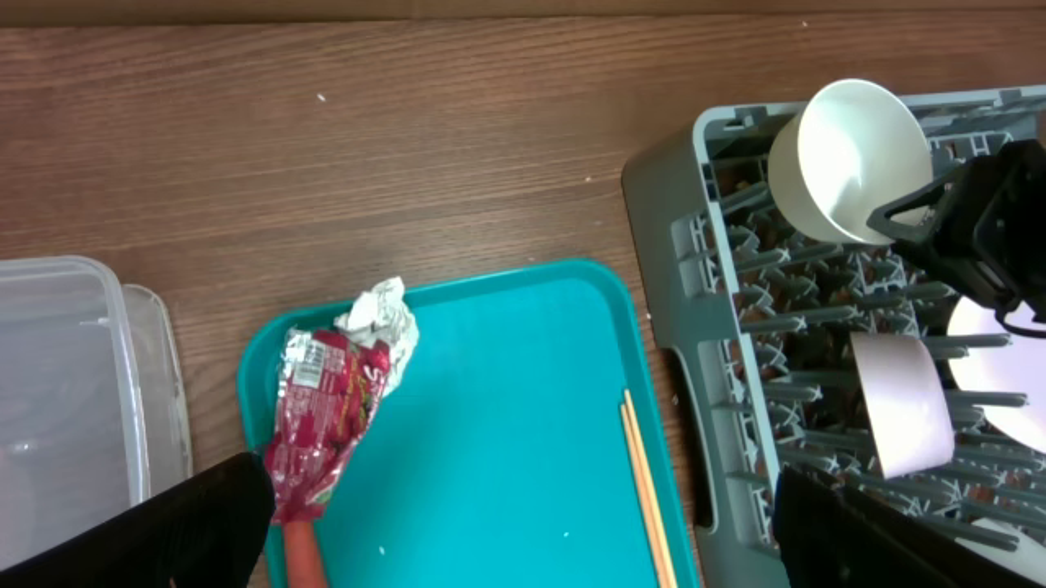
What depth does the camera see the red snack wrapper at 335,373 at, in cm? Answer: Depth: 35.9 cm.
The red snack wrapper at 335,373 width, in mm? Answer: Just about 57 mm.
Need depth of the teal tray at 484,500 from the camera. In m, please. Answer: That's 0.406 m.
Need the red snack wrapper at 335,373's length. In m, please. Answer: Looks like 0.123 m.
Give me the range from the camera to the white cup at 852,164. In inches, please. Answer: 16.0 in from the camera.
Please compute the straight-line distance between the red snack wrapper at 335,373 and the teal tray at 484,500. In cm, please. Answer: Just about 15.0 cm.
